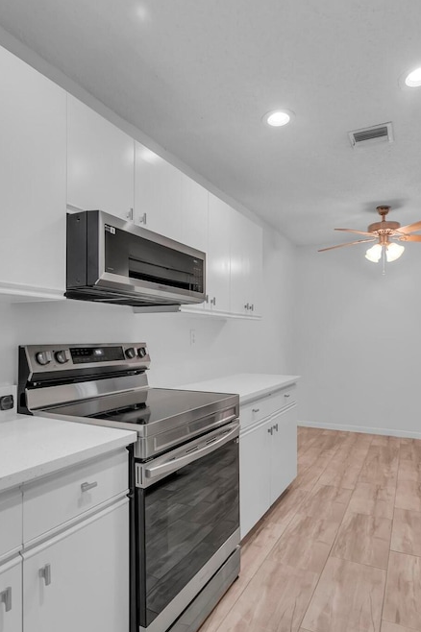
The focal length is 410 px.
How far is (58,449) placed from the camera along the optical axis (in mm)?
1235

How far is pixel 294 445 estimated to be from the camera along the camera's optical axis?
3188mm

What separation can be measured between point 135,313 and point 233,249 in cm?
96

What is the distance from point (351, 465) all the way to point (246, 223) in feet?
8.23

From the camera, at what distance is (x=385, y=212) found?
4020 mm

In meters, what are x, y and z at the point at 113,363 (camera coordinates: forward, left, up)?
(2.26, 0.53, -0.27)

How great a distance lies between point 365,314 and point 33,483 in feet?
15.8

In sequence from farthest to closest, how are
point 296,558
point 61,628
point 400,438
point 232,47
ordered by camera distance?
point 400,438 → point 296,558 → point 232,47 → point 61,628

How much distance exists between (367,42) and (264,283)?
289 centimetres

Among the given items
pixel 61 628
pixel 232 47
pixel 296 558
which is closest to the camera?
pixel 61 628

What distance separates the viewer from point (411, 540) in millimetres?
2471

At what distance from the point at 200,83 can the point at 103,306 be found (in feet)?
4.20

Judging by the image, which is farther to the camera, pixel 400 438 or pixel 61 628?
pixel 400 438

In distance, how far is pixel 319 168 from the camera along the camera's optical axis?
10.5 ft

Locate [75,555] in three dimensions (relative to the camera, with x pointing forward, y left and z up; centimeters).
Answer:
(121, 41, -72)

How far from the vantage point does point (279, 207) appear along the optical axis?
416 cm

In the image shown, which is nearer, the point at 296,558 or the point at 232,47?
the point at 232,47

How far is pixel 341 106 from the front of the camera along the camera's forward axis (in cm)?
236

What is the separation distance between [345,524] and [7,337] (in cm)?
238

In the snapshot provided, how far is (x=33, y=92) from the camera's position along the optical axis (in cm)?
157

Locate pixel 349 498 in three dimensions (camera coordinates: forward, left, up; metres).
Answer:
(3.10, -1.08, -1.42)

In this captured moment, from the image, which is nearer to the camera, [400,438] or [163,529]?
[163,529]

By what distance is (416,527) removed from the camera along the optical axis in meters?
2.63
